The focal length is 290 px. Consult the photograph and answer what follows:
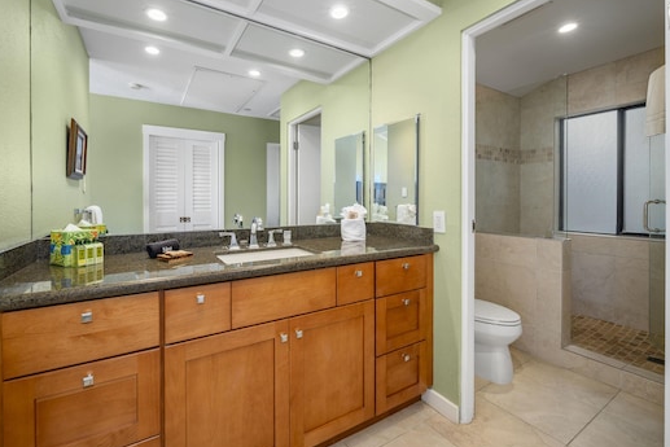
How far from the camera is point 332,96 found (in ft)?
6.98

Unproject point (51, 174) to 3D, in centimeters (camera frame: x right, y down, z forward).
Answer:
(-127, -22, 121)

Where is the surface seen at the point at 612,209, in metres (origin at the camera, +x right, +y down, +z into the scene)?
(2.61, -0.16, 3.00)

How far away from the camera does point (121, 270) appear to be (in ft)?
3.57

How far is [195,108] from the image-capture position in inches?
60.7

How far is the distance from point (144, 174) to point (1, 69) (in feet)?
2.04

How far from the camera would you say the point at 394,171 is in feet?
6.76

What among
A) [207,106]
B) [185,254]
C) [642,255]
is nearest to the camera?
[185,254]

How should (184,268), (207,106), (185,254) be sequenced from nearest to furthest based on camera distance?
(184,268) < (185,254) < (207,106)

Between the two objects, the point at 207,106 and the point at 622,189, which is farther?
the point at 622,189

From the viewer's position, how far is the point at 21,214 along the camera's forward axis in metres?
1.05

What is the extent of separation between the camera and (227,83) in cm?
167

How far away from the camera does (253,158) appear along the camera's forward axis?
1.76 m

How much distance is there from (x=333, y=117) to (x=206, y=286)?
1.57 meters

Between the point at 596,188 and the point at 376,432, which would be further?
the point at 596,188

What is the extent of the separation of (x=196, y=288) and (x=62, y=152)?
3.20 feet

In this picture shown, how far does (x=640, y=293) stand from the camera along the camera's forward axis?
2792 millimetres

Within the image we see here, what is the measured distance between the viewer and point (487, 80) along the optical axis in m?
2.98

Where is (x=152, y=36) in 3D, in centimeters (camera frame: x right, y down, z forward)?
(-97, -99, 142)

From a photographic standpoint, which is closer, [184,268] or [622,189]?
[184,268]

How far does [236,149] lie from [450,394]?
1875 mm

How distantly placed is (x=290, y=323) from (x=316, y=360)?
241 mm

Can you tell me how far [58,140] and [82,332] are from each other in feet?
3.07
